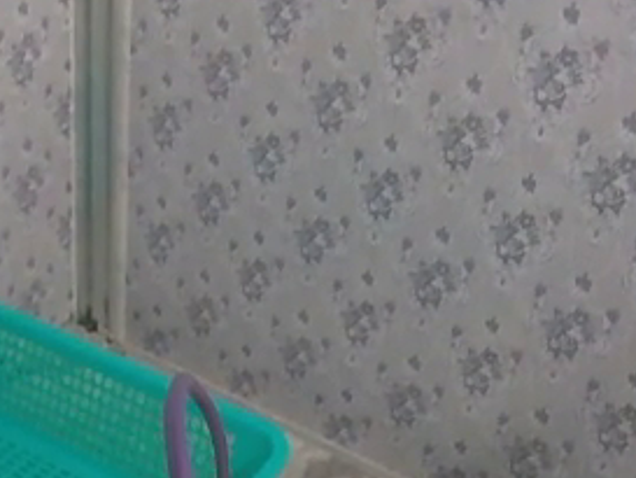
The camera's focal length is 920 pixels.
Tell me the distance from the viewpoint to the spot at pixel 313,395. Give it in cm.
91.1cm
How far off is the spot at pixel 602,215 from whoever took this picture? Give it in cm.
70.9cm
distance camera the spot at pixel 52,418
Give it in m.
0.776m
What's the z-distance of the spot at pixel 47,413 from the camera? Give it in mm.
777mm
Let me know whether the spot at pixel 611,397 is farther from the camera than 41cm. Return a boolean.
True
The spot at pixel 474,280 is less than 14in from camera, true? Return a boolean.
False
